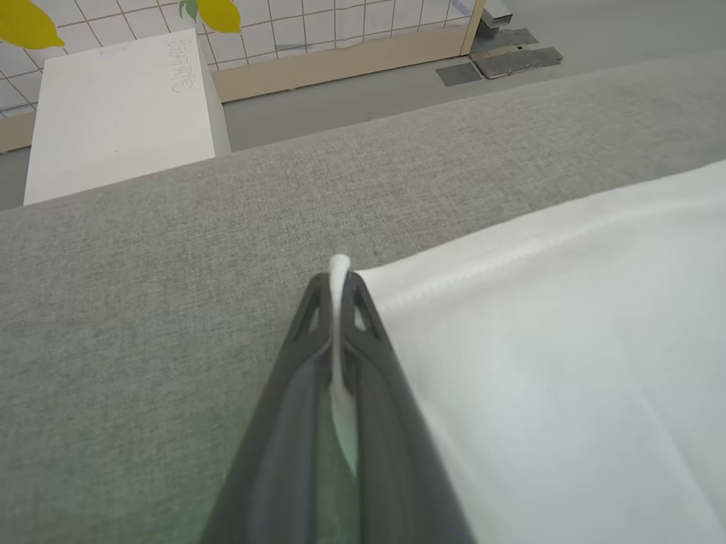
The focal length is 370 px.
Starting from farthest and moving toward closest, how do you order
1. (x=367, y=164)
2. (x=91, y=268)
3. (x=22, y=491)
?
(x=367, y=164) → (x=91, y=268) → (x=22, y=491)

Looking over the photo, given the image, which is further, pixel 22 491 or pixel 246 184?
pixel 246 184

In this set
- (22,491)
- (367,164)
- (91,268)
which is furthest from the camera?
(367,164)

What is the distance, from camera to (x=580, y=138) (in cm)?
15.0

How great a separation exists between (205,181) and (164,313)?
52mm

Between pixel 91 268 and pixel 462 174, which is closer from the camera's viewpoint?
pixel 91 268

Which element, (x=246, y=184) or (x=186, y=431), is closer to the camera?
(x=186, y=431)

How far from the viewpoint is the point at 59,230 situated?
0.380ft

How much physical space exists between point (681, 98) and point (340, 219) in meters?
0.160

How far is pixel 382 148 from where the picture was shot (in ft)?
0.471

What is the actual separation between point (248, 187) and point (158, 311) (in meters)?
0.053

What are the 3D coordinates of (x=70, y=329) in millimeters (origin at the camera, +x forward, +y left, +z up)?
(100, 86, -17)

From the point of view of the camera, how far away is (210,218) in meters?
0.120

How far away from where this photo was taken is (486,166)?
0.141 metres

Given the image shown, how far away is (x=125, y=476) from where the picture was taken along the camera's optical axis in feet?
0.281

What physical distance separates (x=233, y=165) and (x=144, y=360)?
2.97 inches

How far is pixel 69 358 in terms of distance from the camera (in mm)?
96

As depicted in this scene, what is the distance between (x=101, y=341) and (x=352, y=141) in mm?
111

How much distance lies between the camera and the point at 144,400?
9.3 centimetres

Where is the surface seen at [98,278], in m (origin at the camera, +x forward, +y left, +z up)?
(0.107, 0.083, -0.002)

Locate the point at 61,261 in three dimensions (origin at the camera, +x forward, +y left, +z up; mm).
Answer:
(110, 98, 3)

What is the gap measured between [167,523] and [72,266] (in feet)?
0.268

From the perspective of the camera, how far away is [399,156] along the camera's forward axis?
0.142 m
